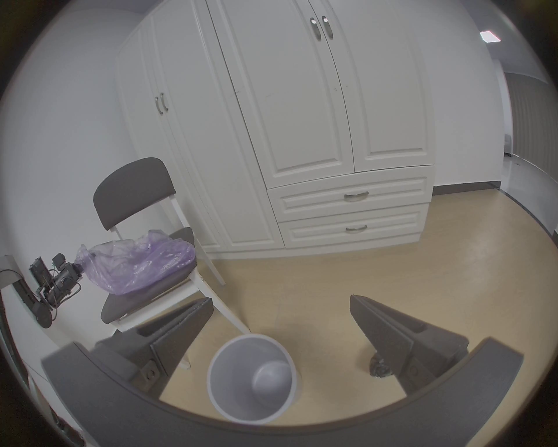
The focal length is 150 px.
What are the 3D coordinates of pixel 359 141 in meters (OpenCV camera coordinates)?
(0.315, -0.322, 0.505)

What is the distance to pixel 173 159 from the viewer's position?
68.7cm

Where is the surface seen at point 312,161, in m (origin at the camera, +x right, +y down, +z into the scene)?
(0.138, -0.258, 0.587)

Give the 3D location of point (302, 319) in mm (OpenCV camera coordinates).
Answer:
(98, 402, 564)

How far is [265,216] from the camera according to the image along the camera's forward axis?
78.1 cm

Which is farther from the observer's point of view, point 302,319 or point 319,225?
point 319,225

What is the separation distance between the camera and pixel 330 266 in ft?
2.529

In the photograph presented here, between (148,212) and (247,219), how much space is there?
0.879m

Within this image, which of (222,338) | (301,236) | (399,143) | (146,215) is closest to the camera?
(399,143)

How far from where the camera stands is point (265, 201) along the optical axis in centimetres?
73.3

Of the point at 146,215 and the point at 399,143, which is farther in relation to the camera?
the point at 146,215

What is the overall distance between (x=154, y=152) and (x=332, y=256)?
1.217m

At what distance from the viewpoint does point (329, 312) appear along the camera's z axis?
21.99 inches

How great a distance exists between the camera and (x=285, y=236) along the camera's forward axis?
2.734 feet

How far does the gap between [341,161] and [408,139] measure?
0.311 metres

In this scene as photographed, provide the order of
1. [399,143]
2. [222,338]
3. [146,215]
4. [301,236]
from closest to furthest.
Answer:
1. [399,143]
2. [222,338]
3. [301,236]
4. [146,215]

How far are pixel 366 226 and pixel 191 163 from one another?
950 mm

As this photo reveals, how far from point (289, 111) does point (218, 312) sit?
981 millimetres

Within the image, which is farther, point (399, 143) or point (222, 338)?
point (222, 338)

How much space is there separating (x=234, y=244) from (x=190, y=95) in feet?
2.793

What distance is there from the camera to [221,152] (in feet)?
2.072

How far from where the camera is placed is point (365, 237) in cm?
73.2

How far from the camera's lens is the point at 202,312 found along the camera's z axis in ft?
0.245
